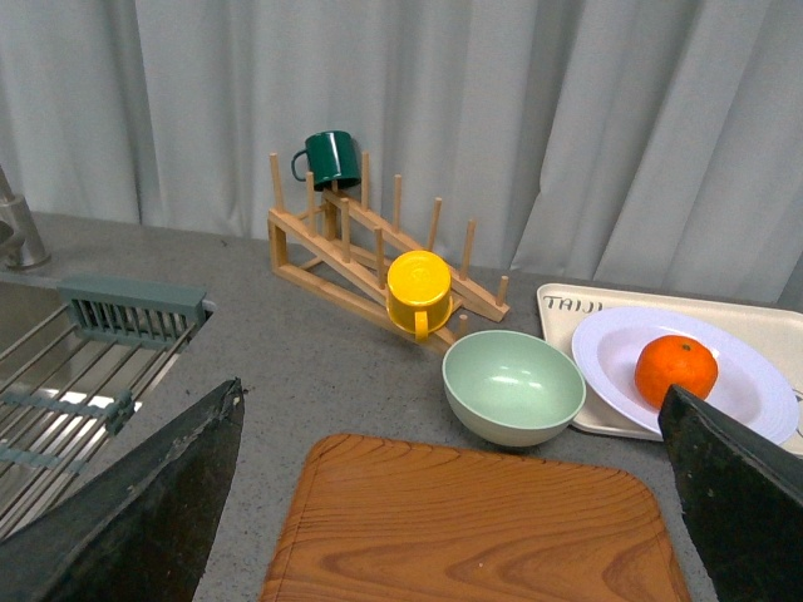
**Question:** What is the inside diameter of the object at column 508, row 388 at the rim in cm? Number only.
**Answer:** 13

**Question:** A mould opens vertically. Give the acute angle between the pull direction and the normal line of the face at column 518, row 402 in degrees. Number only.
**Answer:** 10

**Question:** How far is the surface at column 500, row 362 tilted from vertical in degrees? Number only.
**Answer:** 32

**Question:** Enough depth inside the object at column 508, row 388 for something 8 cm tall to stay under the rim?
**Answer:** No.

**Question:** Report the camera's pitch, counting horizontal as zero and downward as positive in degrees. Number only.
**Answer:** 33

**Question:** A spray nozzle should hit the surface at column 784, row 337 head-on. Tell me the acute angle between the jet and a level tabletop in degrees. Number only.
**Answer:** 89

